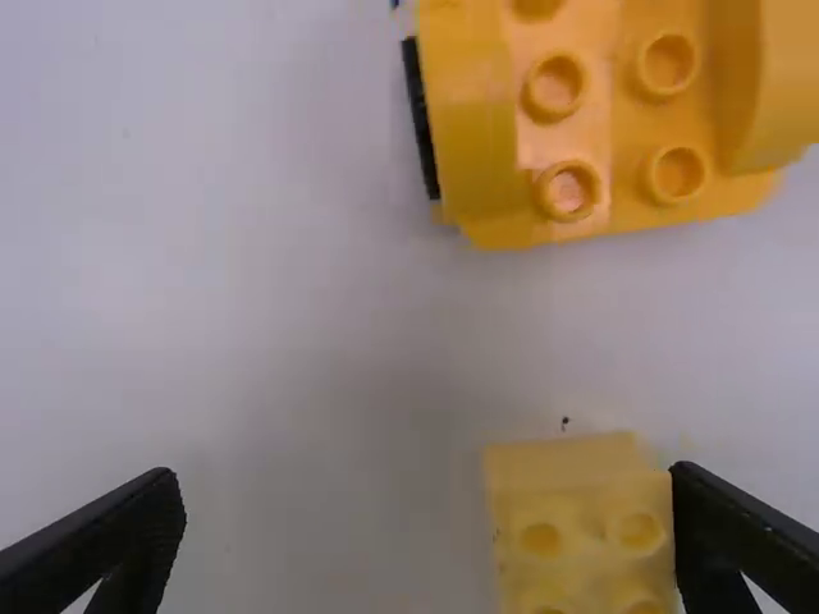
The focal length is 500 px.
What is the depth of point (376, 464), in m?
0.108
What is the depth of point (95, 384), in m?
0.108
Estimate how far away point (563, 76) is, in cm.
7.2
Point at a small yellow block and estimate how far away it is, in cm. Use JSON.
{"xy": [582, 491], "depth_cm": 8.4}
